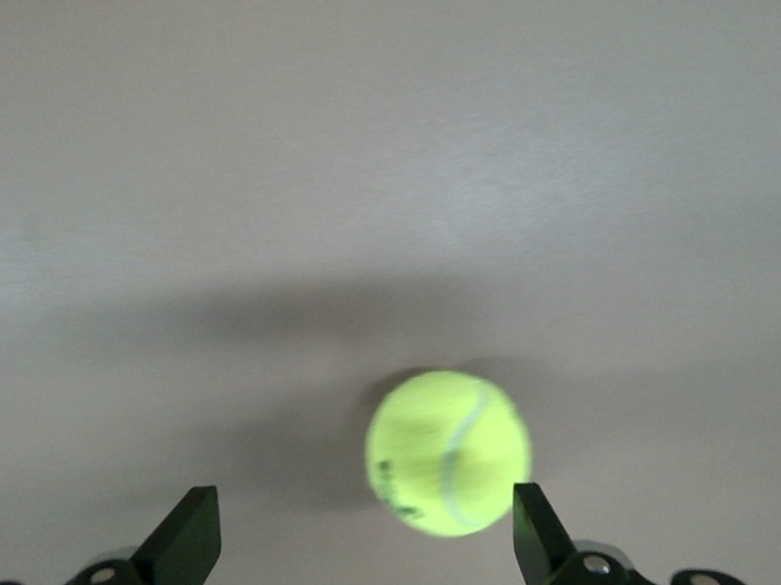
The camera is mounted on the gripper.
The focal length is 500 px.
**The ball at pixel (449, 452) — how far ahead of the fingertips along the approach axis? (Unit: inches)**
Roughly 1.0 in ahead of the tips.

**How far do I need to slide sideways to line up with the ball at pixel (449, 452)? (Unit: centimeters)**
Roughly 3.0 cm to the right for the ball at pixel (449, 452).

